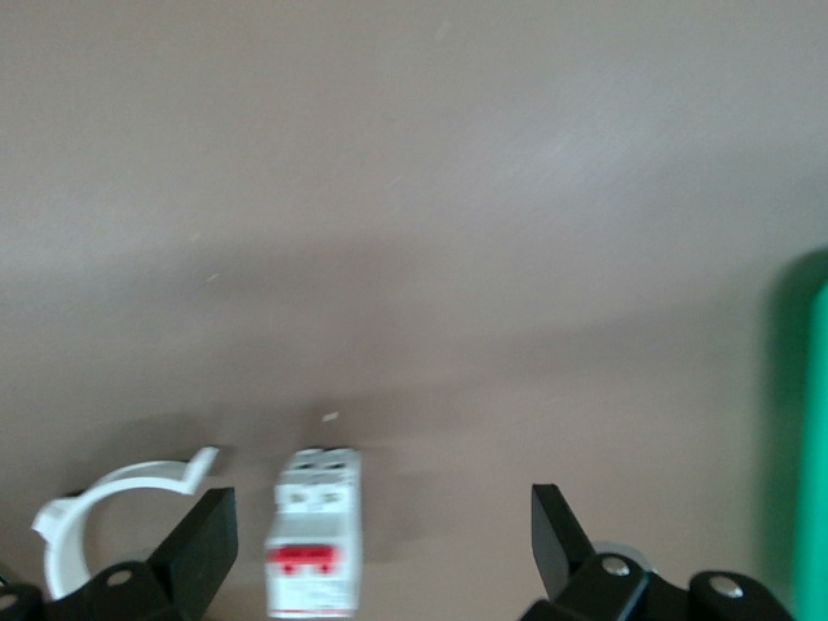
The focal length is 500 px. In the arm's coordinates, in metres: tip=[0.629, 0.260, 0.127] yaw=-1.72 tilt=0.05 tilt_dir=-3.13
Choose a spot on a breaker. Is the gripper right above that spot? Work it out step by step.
Breaker: at (313, 550)
Where the gripper would land: (394, 378)
Offset right in the image ≈ -0.038 m
Offset up in the image ≈ -0.065 m
Image right, in the arm's axes = (cos(yaw), sin(yaw)) = (cos(-1.72), sin(-1.72)) = (-0.149, -0.989)
Image up, in the arm's axes = (-sin(yaw), cos(yaw)) = (0.989, -0.149)
Move = offset right * image right + offset up * image up = -0.038 * (-0.149, -0.989) + (-0.065) * (0.989, -0.149) = (-0.059, 0.047) m
Target = tip + move = (0.629, 0.260) + (-0.059, 0.047) = (0.570, 0.307) m
Distance to move = sqrt((-0.059)^2 + 0.047^2) = 0.075 m
Lined up (within 0.02 m)? 0.075 >= 0.02, so no
